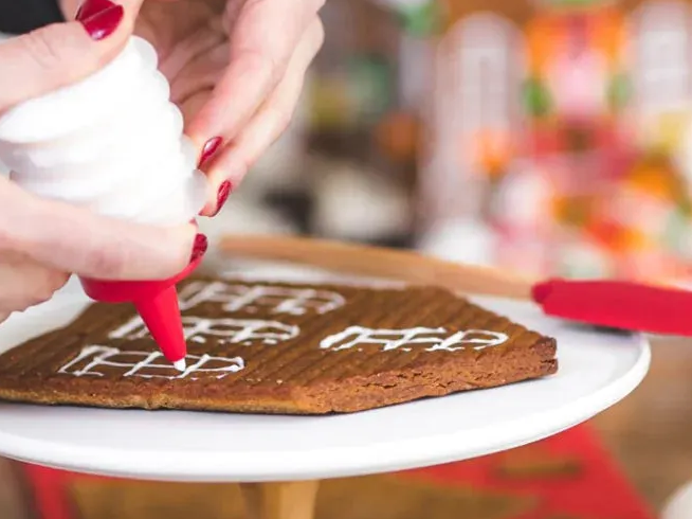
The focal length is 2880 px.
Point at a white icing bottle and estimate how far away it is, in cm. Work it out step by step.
Pixel: (112, 165)
Endpoints: (78, 81), (182, 362)
Apparent size = sqrt((182 - 78)**2 + (362 - 81)**2) = 300 px
Actual size ~ 9.8 cm
Distance from the camera = focal length * actual size / apparent size = 2880 * 9.8 / 300 = 94.1 cm
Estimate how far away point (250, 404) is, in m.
1.011
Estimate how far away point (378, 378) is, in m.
1.017
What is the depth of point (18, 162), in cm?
94.2
